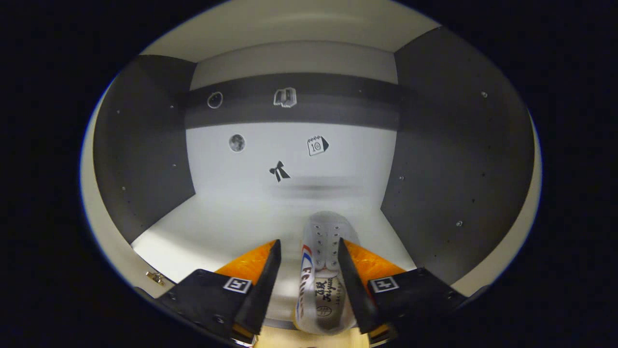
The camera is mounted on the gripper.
3D distance between the back wall at (289, 159) and point (395, 138) (mm): 225
farther target (point (439, 218), point (290, 70)): point (290, 70)
sensor-to-back wall at (289, 159) distance (mm): 306
range to point (281, 178) (mm): 321
point (395, 138) camera distance (mm): 277
point (216, 216) depth estimate (mm): 273
